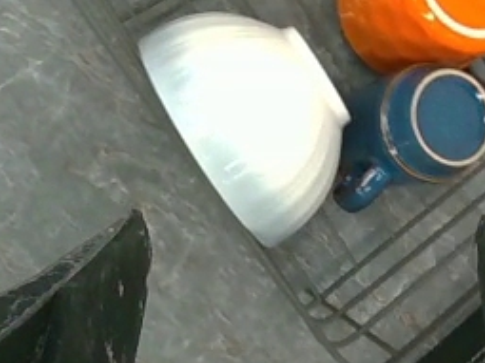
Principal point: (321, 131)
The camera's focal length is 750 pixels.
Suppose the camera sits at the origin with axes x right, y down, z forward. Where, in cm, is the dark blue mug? (4.9, -0.1, 37.2)
